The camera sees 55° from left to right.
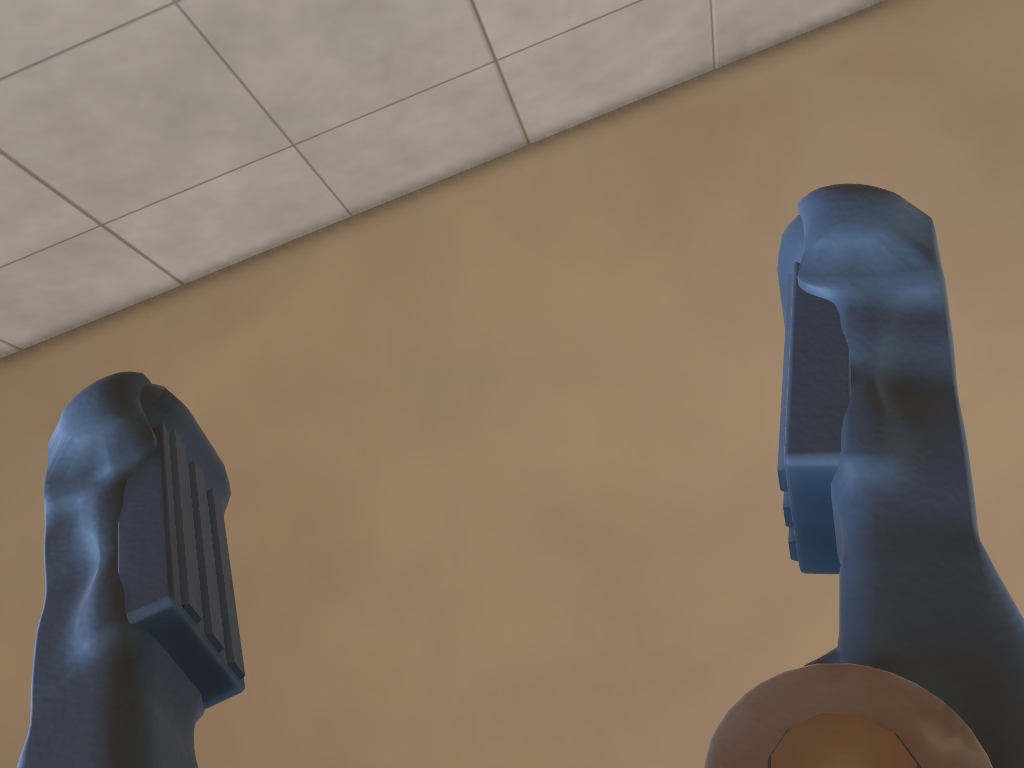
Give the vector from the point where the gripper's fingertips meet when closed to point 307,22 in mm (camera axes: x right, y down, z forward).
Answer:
(-277, -493, 1228)

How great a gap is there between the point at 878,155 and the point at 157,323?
4.305 feet

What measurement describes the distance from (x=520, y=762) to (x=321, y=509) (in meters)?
0.521

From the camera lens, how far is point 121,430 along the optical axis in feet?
0.366

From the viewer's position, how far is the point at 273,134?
5.055 ft

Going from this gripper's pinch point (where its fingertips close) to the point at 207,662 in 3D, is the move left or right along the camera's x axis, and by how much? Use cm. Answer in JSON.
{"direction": "left", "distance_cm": 2.7}

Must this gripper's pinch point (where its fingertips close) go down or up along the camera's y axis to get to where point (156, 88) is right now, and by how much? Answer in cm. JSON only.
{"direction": "up", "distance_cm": 41.1}

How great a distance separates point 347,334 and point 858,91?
96.9 cm

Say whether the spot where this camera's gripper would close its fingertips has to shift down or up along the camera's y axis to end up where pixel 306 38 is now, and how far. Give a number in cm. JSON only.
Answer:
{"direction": "up", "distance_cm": 48.0}

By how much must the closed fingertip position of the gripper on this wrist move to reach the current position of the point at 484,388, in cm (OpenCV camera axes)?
(-4.2, 1.2, 152.8)

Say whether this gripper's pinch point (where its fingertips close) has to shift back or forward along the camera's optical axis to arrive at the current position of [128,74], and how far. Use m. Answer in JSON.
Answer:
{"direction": "forward", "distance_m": 1.217}

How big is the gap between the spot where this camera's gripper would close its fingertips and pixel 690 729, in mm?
1417

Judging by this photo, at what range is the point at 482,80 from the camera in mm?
1572

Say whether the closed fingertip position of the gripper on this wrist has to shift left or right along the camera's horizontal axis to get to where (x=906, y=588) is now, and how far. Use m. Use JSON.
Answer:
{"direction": "right", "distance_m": 0.033}

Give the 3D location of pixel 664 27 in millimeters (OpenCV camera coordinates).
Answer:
(246, -576, 1587)

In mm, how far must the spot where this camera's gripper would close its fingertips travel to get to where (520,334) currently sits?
1544

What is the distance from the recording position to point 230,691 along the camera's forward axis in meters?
0.101

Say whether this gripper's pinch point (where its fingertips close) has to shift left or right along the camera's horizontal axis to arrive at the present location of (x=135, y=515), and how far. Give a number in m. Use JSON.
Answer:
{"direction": "left", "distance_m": 0.036}

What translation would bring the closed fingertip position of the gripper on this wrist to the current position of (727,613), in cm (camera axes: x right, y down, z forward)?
(32.3, 34.4, 133.4)

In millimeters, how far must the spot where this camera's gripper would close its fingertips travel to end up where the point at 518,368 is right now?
1525
